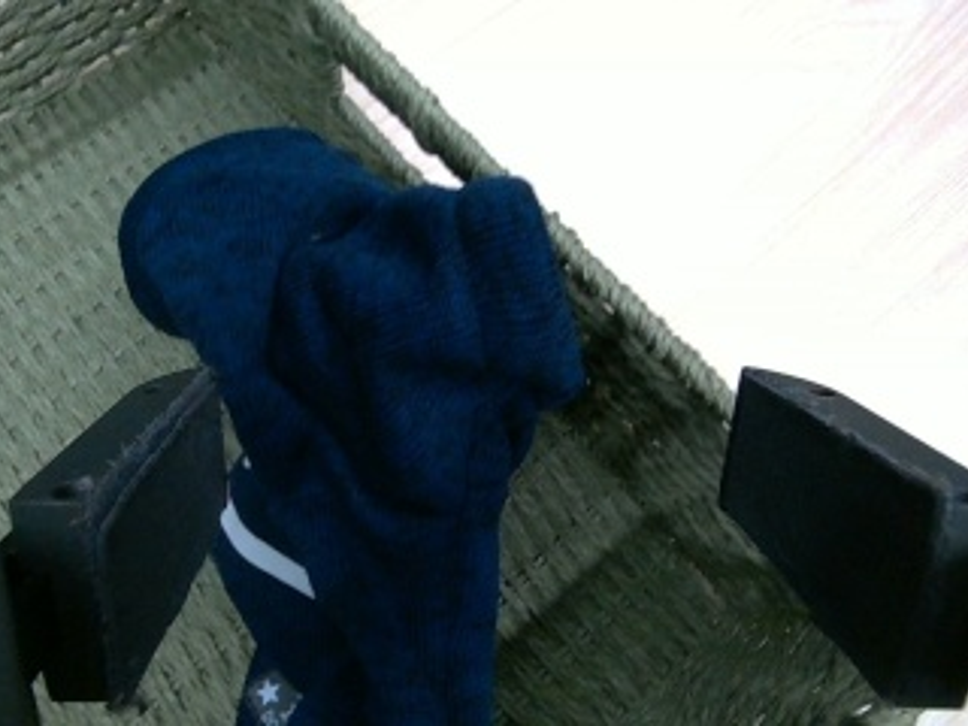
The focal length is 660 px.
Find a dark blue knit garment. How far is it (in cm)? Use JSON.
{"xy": [367, 304], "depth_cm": 14.2}
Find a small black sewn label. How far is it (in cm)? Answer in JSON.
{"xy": [273, 694], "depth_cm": 22.1}
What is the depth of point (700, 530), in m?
0.216
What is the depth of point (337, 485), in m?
0.157
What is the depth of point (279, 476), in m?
0.162
